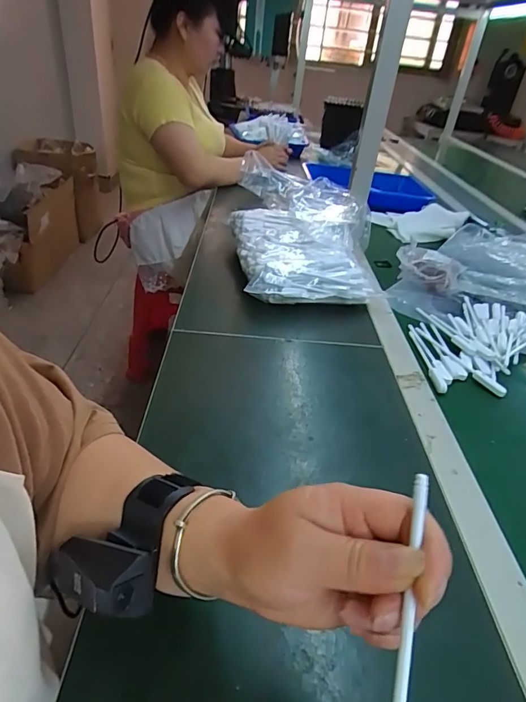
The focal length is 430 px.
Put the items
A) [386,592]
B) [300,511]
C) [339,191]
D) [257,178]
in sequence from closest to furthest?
[386,592] < [300,511] < [339,191] < [257,178]

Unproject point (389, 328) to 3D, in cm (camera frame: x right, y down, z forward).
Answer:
(19.4, -3.5, 66.5)

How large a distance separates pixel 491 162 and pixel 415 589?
8.739 ft

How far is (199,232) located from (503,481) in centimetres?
111.4

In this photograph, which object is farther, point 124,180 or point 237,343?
point 124,180

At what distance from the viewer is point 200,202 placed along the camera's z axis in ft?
4.629

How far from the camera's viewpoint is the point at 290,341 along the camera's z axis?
610mm

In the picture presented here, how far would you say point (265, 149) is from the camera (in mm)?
1341

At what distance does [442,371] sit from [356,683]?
1.268ft

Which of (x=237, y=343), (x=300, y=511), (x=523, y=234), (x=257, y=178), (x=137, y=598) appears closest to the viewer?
(x=300, y=511)

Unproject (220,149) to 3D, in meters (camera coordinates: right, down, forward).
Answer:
(-0.141, -0.666, 1.433)

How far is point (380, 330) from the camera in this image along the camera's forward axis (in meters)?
0.647

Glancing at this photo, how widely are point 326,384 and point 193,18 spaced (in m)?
1.273

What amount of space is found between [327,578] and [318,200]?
2.588ft

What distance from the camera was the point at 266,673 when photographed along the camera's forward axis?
0.280 m

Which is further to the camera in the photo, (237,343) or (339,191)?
(339,191)

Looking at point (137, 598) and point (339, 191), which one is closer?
point (137, 598)

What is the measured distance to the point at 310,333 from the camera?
630mm

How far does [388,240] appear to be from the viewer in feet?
3.452

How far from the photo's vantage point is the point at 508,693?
11.03 inches

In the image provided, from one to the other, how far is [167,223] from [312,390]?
1.015m

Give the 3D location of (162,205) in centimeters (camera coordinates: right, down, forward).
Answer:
(-31.3, -45.3, 135.1)

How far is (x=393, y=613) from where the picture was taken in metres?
0.184
